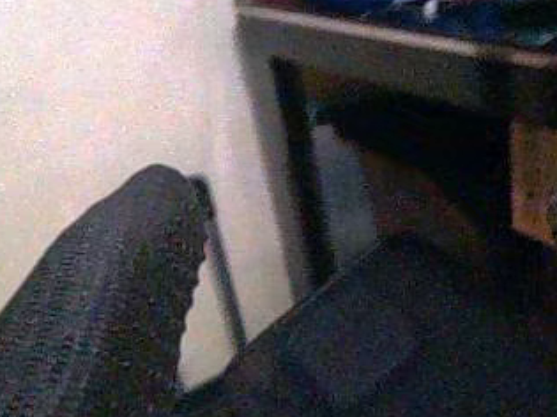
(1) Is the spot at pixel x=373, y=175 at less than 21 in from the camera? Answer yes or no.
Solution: no
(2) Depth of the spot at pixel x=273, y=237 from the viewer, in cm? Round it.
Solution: roughly 116 cm
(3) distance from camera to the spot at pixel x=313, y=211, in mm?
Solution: roughly 1098 mm
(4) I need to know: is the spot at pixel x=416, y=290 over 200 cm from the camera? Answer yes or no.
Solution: no
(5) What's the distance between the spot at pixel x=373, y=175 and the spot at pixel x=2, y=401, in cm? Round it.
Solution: roughly 103 cm
